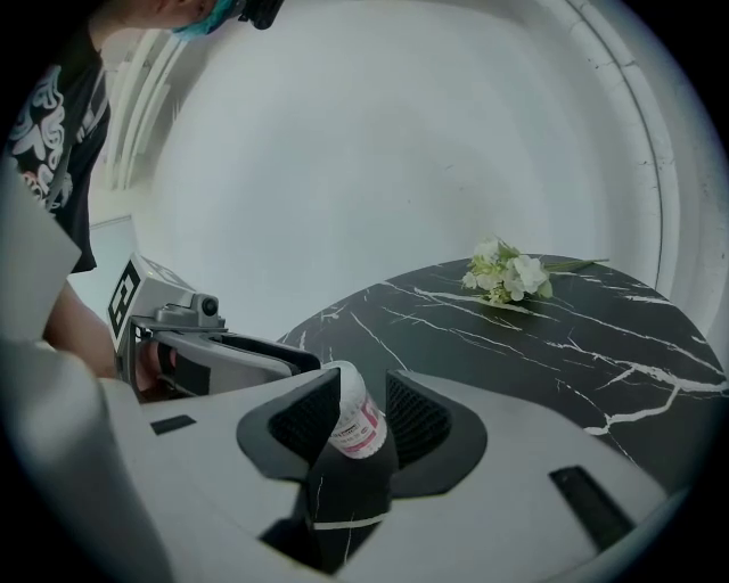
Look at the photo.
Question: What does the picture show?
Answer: A gripper's jaws are around a white container with a pink label at a black marble-patterned table with white flowers on it, while a person holding another gripper device stands at the left.

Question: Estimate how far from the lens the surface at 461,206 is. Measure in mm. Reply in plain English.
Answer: Somewhere near 455mm.

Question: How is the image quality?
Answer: Slightly hazy, with fisheye distortion

